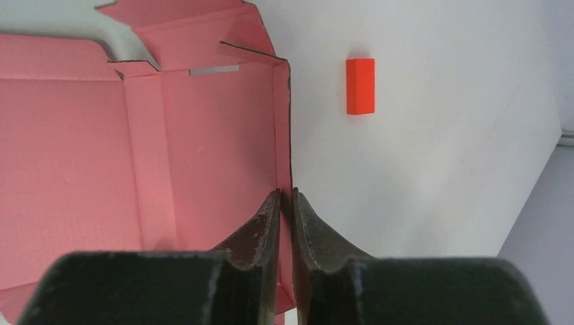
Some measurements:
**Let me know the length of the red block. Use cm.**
5.1

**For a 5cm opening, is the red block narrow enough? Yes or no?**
Yes

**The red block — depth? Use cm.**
26.8

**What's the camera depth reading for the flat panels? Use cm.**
17.2

